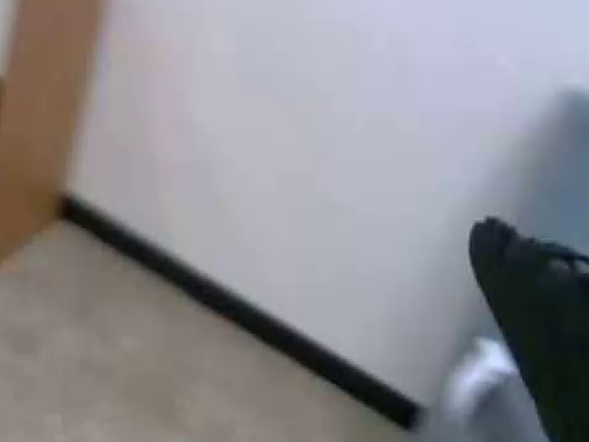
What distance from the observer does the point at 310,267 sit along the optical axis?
1.25 meters

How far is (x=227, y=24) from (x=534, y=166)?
0.58 meters

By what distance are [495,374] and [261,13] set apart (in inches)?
24.99

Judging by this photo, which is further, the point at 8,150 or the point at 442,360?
the point at 442,360

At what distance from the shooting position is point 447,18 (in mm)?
1141

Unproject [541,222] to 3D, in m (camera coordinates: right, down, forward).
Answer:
(0.375, 0.003, 1.044)

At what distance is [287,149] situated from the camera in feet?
3.99

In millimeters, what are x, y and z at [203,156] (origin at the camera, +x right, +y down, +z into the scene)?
(-188, -98, 1238)

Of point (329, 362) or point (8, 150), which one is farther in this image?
point (329, 362)

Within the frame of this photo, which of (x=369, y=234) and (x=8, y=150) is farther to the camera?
(x=369, y=234)

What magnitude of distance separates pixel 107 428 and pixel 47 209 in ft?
1.53

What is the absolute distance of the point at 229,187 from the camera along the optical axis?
1.24 m

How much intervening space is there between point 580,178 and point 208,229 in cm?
65.2

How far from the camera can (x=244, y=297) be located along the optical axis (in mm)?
1283

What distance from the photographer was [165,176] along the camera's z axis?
1255 mm

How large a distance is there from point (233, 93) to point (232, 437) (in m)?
0.50

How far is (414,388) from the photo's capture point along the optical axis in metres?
1.28

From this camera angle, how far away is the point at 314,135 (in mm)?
1206

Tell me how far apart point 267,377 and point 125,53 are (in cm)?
56.5

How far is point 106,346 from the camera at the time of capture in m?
1.02

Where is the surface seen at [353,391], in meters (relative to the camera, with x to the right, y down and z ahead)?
(0.112, 0.260, 1.286)
